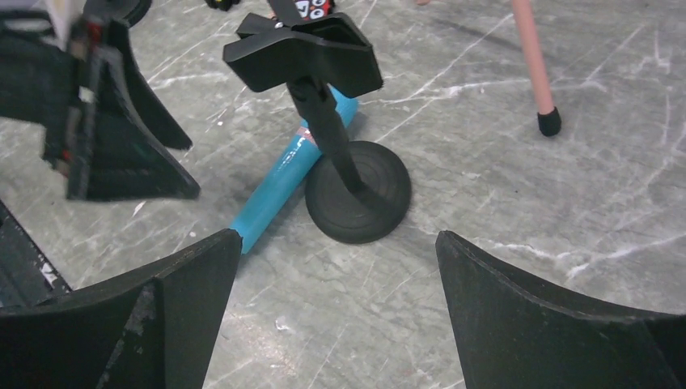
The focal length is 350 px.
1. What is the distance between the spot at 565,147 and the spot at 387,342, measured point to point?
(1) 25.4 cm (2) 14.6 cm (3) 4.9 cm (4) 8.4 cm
(1)
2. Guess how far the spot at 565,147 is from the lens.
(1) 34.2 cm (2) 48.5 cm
(1)
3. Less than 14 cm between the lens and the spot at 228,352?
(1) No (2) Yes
(1)
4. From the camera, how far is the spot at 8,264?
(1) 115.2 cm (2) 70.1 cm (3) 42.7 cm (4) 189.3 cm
(3)
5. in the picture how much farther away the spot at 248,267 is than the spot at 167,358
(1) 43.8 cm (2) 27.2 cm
(2)
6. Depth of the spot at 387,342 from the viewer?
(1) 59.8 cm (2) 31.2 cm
(2)
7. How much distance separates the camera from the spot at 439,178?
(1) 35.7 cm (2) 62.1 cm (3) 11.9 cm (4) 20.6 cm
(1)
